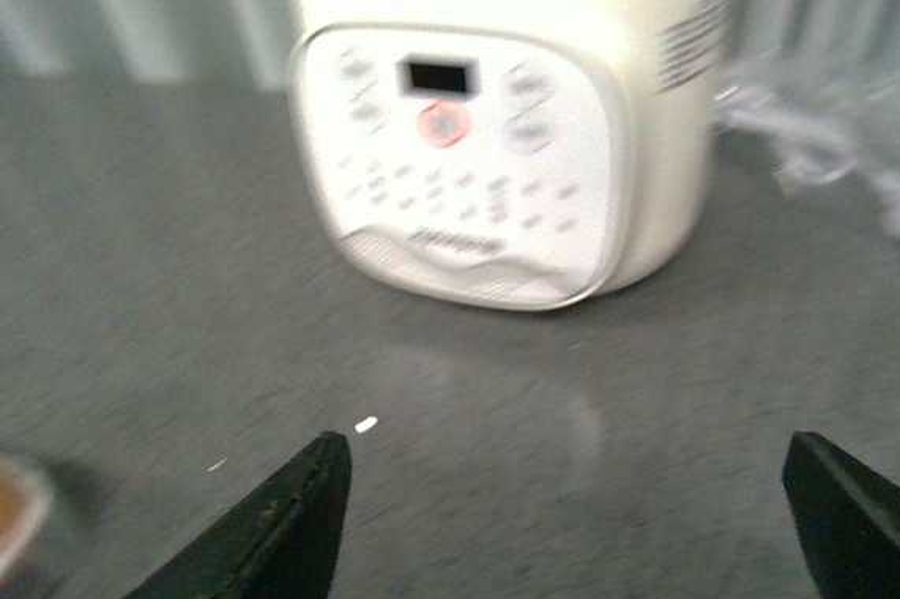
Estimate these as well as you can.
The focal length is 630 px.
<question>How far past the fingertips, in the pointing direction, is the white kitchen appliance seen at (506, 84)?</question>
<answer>15.7 centimetres</answer>
